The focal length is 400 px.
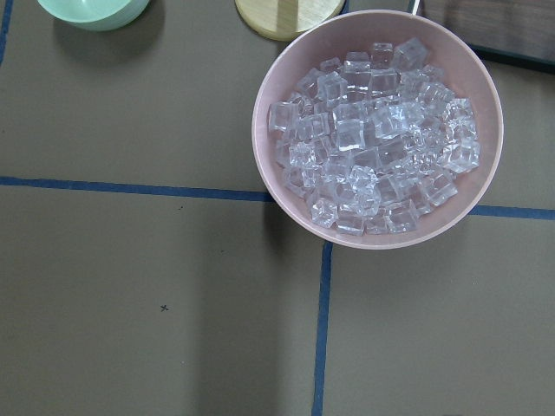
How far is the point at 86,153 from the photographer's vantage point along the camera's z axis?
45.2cm

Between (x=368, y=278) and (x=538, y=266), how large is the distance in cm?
16.6

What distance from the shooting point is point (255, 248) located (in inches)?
16.67

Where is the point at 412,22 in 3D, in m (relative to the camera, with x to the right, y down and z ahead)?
(0.115, -0.158, 0.343)

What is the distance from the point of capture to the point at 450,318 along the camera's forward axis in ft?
1.306

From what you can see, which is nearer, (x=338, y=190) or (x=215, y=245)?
(x=338, y=190)

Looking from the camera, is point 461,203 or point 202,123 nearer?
point 461,203

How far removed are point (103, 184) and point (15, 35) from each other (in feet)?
0.721

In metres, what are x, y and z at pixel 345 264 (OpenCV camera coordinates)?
(0.069, 0.060, 0.413)

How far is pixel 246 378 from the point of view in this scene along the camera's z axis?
409mm

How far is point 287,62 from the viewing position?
35.2cm

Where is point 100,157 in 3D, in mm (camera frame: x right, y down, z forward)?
(-200, -56, 450)

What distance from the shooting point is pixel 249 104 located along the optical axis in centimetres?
44.2

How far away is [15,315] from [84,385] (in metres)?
0.110

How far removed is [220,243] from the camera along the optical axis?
0.427 meters

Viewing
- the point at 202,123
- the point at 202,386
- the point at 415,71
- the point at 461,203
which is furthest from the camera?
the point at 202,123

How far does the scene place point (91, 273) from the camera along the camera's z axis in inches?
17.16

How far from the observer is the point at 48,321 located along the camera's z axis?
17.09 inches

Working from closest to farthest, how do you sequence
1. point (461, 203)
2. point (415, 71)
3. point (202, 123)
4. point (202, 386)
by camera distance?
point (461, 203)
point (415, 71)
point (202, 386)
point (202, 123)

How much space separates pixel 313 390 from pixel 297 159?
231 millimetres

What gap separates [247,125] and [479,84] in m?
0.228

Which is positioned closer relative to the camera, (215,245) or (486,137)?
(486,137)

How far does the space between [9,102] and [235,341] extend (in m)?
0.380
